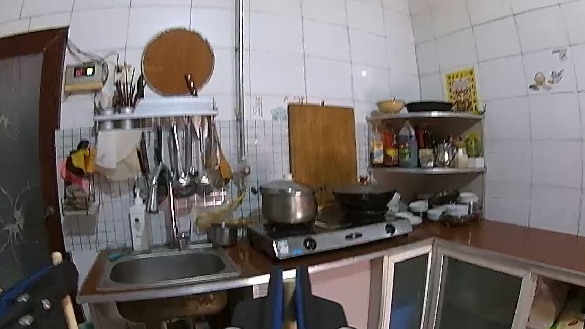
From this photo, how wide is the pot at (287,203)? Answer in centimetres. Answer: 22.7 cm
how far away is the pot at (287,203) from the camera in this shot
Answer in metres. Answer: 1.295 m
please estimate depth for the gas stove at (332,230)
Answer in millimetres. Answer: 1302 mm
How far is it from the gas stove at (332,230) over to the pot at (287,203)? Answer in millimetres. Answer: 223 mm
